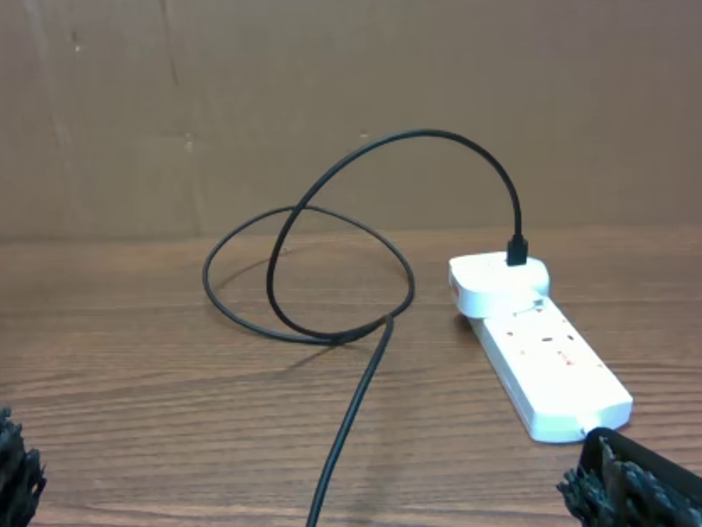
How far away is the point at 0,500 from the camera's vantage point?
8.0cm

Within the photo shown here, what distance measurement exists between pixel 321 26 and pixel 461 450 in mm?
407

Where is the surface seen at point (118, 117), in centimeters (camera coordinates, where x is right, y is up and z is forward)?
(-25.0, 15.7, 57.1)

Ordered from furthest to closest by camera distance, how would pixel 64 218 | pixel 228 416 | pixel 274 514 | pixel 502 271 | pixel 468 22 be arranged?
pixel 64 218 → pixel 468 22 → pixel 502 271 → pixel 228 416 → pixel 274 514

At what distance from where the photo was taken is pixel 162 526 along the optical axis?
0.941ft

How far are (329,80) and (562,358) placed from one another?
0.352 m

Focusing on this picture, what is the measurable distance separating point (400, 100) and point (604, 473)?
0.513m

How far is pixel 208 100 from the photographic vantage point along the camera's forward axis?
1.848 ft

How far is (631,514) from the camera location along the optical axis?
8.4 cm

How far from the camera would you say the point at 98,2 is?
51.8 cm

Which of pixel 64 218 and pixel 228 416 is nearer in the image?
pixel 228 416

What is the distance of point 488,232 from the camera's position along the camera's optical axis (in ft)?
1.995

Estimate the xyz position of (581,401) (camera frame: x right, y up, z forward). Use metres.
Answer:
(0.132, -0.079, 0.326)

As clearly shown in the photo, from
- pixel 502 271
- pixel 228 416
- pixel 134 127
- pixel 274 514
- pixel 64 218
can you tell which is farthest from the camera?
pixel 64 218

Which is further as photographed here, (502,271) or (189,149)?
(189,149)

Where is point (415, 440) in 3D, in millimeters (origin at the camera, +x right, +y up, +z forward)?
(39, -107, 338)

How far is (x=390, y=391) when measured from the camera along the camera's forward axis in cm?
37.9

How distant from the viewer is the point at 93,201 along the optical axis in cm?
61.7

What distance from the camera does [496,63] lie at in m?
0.547

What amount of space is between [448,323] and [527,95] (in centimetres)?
26.4

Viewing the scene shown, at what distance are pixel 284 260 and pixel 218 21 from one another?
9.71 inches

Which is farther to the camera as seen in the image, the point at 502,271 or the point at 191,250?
the point at 191,250

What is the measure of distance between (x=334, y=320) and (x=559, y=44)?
0.345 metres
